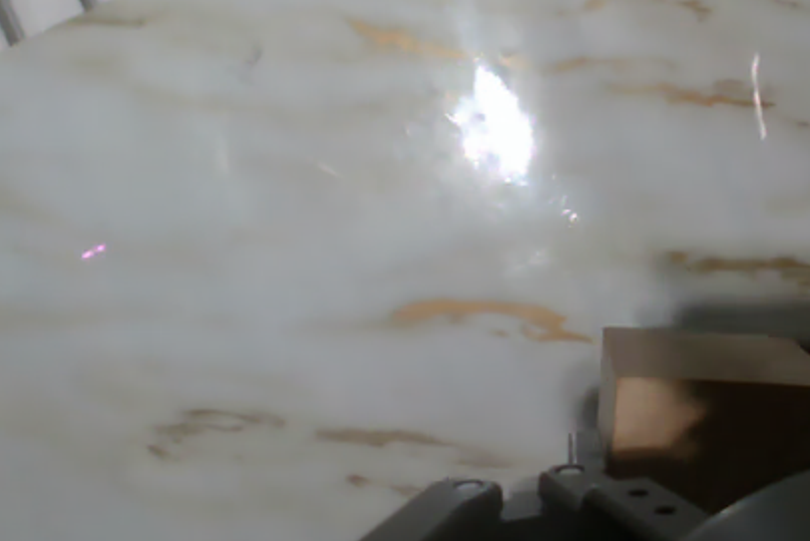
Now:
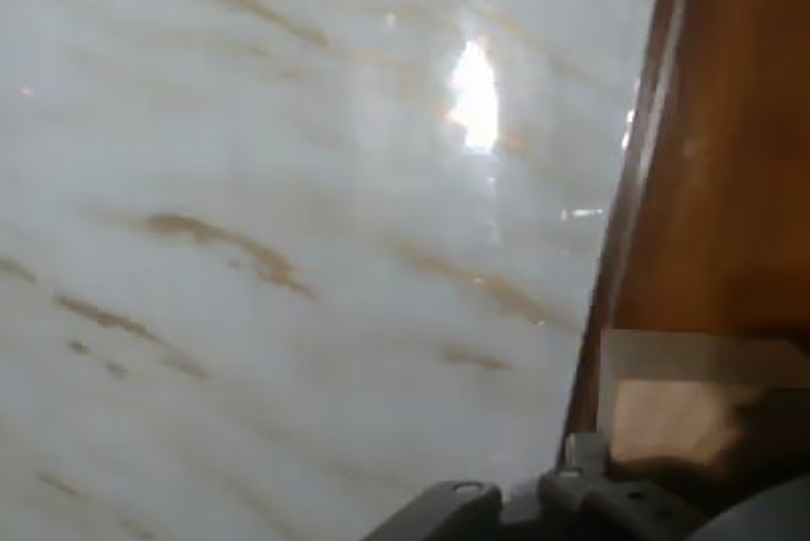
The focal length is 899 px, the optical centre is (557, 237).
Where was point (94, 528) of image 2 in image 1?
out of view
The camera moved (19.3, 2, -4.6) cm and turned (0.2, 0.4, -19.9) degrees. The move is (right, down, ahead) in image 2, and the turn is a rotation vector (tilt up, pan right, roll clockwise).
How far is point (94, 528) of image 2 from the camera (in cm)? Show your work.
Match in image 1: out of view, so can't triangulate
Depth ≈ 53.6 cm
